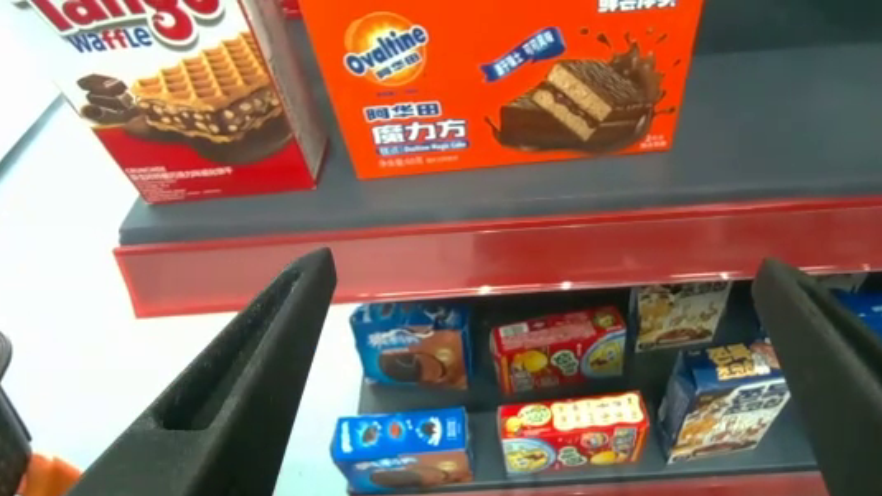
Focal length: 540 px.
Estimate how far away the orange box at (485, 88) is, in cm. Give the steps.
True size ~ 16.4 cm
Opposite edges: (328, 88), (683, 88)
Apparent size = 683 - 328 = 355 px
Depth = focal length * true size / apparent size = 540 * 16.4 / 355 = 24.9 cm
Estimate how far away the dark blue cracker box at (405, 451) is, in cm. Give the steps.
True size ~ 12.8 cm
Opposite edges: (334, 457), (468, 446)
Apparent size = sqrt((468 - 334)**2 + (457 - 446)**2) = 134 px
Depth = focal length * true size / apparent size = 540 * 12.8 / 134 = 51.6 cm
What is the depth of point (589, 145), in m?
0.275
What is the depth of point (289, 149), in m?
0.259
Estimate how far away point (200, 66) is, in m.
0.225
